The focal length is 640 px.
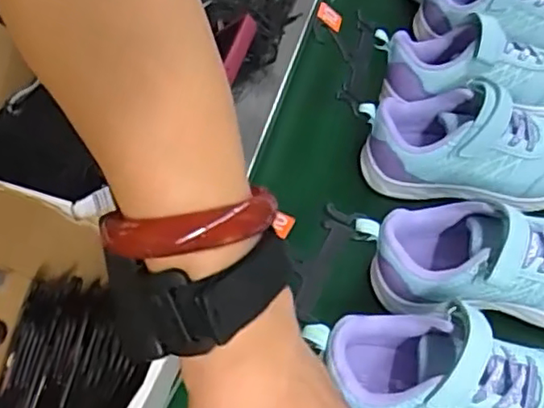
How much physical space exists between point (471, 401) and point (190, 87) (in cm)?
25.1

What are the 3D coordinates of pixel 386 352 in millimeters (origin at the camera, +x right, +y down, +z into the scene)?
(76, 98, 430)

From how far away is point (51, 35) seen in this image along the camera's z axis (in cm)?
22.6

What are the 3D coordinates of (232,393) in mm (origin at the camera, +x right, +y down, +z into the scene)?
(-15, 74, 257)

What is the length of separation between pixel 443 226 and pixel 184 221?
0.274 m

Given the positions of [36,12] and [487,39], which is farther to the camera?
[487,39]

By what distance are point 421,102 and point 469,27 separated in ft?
0.259

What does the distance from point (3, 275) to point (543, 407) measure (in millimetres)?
370

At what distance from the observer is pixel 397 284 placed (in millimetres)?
444

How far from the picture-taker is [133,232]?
24.5 cm

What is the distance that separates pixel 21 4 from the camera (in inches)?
8.90

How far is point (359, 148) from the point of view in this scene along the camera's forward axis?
0.542m

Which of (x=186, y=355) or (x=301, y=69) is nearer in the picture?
(x=186, y=355)

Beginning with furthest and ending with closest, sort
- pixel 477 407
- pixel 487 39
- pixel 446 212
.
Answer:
pixel 487 39
pixel 446 212
pixel 477 407

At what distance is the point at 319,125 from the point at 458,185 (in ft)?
0.411

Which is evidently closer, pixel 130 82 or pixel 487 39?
pixel 130 82

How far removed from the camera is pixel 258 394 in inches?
10.17

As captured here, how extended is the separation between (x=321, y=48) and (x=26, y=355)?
301 millimetres

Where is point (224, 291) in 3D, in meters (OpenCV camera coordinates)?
(-0.017, 0.032, 0.239)

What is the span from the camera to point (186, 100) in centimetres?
23.2

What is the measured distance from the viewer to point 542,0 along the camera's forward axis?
0.575 m

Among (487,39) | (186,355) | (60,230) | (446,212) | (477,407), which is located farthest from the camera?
(487,39)

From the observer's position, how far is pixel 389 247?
43.3 centimetres
